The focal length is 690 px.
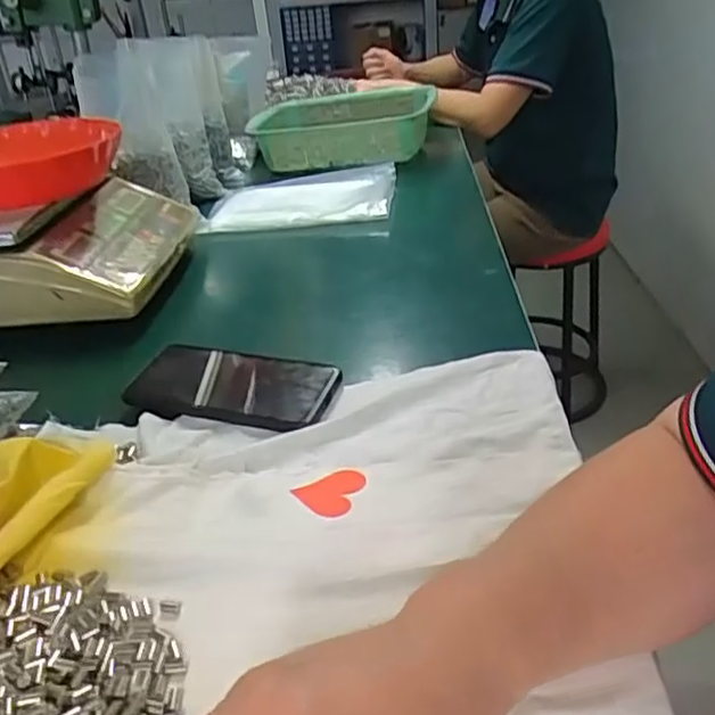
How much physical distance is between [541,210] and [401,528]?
3.890ft

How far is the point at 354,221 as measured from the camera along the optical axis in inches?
34.62

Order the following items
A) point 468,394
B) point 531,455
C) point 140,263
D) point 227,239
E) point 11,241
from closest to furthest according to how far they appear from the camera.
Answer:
point 531,455, point 468,394, point 11,241, point 140,263, point 227,239

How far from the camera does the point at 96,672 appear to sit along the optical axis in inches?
13.12

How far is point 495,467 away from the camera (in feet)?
1.454

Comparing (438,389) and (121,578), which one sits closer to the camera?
(121,578)

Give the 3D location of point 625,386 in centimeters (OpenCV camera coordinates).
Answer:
(71.7, 7.8, 184.0)

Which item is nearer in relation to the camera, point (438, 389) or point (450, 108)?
point (438, 389)

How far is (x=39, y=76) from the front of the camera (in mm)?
1417

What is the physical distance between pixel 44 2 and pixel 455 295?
1.082 metres

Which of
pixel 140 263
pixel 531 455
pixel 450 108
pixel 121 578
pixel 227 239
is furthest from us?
pixel 450 108

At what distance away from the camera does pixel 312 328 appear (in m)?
0.674

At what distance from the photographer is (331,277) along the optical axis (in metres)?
0.745

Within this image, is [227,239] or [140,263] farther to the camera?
[227,239]

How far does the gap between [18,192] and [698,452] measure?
66.5 cm

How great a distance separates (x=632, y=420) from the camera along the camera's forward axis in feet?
5.956

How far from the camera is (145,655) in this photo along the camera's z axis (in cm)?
34.3

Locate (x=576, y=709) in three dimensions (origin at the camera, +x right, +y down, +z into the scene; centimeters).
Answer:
(9.5, 15.3, 29.9)

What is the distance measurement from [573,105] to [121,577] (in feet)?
4.030

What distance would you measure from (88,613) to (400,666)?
0.212 meters

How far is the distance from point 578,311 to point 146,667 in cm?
158.5

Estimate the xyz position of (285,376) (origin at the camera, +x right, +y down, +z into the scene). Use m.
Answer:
(-0.057, 0.015, 0.544)

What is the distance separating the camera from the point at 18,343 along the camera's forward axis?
68.5 centimetres
